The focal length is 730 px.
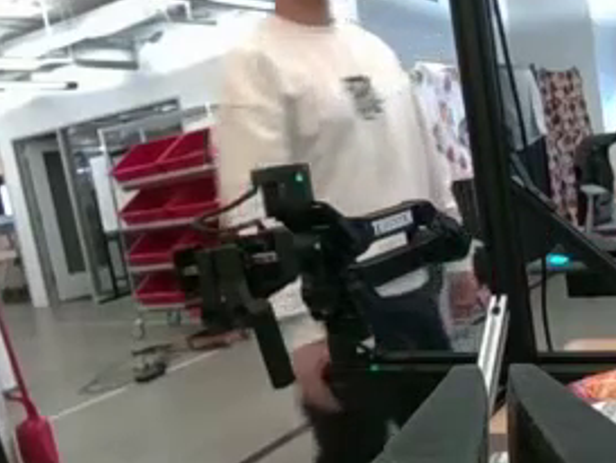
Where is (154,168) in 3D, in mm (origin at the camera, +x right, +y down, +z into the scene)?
(-929, -388, 4833)

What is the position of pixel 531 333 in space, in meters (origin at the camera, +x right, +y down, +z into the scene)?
(0.249, 0.113, 0.786)

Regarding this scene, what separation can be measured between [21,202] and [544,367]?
551.4 centimetres

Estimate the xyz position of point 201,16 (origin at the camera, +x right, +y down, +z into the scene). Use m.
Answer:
(-0.741, -1.560, 5.631)

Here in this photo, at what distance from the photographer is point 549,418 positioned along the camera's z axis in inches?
3.19

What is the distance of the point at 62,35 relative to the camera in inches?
226.31

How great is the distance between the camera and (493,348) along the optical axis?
2.474ft

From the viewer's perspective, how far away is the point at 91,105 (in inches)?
224.64

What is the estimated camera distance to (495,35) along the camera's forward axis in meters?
0.731

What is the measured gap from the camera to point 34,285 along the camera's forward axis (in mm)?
5800

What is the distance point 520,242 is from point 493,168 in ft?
0.284

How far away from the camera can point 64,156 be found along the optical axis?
573.9 cm

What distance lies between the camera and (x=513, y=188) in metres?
0.763

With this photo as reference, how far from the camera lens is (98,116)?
570.4 centimetres

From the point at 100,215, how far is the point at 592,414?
5874mm
